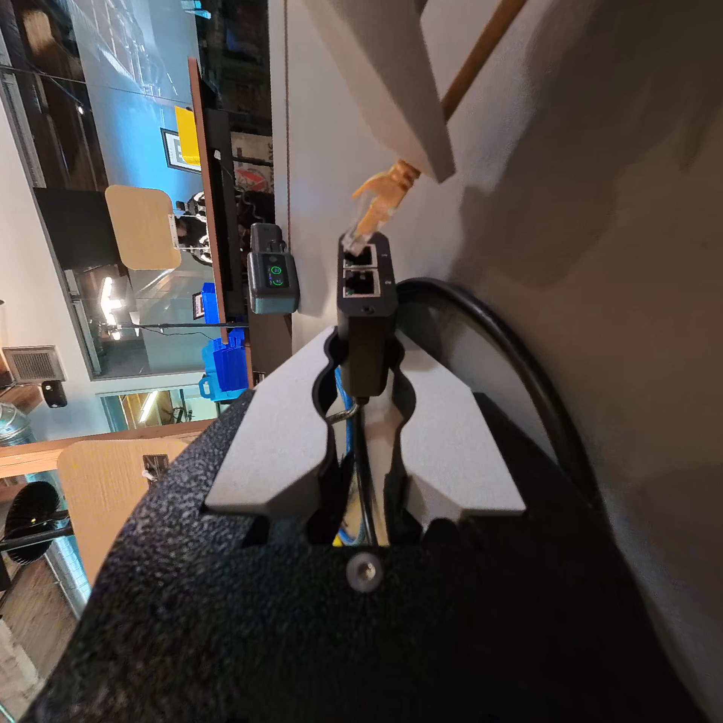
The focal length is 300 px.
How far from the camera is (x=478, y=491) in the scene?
66 millimetres

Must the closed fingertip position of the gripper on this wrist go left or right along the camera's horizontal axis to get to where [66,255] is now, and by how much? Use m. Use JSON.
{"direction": "left", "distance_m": 1.164}

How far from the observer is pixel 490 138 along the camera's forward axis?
92 mm

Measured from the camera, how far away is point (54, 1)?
7.907ft

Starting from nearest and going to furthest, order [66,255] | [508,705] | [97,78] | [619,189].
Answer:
1. [508,705]
2. [619,189]
3. [66,255]
4. [97,78]

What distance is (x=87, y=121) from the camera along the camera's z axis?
2733mm

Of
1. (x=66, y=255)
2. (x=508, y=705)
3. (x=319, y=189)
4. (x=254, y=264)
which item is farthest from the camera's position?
(x=66, y=255)

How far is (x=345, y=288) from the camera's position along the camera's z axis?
0.355 ft

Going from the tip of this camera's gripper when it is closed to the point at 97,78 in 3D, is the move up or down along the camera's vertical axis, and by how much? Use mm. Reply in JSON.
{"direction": "up", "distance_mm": 2442}

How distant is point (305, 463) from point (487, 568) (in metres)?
0.041

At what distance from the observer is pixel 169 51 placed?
8.963ft

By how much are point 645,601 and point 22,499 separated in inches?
97.89

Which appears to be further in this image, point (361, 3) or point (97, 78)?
point (97, 78)

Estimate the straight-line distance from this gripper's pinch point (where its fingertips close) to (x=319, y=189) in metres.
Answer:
0.187

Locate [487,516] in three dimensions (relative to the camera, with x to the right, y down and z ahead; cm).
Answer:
(2.6, 3.1, 6.2)

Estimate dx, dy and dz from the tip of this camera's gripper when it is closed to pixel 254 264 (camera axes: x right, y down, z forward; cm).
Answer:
(-13.7, -10.7, 23.8)

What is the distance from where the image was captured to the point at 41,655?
3.629 meters

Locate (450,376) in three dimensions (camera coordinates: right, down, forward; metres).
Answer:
(0.029, 0.005, 0.100)

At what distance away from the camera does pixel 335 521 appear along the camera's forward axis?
6.23 inches

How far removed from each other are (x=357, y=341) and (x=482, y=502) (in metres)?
0.064

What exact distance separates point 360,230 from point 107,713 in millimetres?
116

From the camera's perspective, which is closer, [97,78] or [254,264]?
[254,264]

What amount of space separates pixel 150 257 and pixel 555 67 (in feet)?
5.719

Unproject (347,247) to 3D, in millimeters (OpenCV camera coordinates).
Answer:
(-5, -43, 113)

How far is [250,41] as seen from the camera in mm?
2915

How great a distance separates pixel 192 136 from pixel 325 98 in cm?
179.1

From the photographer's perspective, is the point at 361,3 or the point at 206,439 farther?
the point at 206,439
